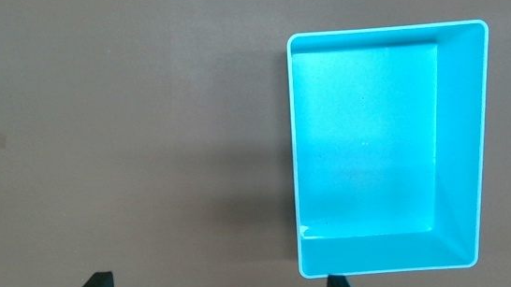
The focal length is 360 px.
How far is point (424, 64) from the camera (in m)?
0.531
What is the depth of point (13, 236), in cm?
58.7
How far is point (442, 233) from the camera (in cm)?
55.5
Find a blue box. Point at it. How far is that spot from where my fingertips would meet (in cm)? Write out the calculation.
Where the fingertips would meet: pixel (223, 283), depth ≈ 16.4 cm
Blue box: pixel (386, 151), depth ≈ 55.5 cm
Ahead = object depth - fingertip depth = 55.5 - 16.4 = 39.1 cm
Right of the fingertips ≈ 22.4 cm
Down from the fingertips ≈ -6.0 cm
Total distance = √(ahead² + right² + down²) = √(39.1² + 22.4² + (-6.0)²) = 45.5 cm
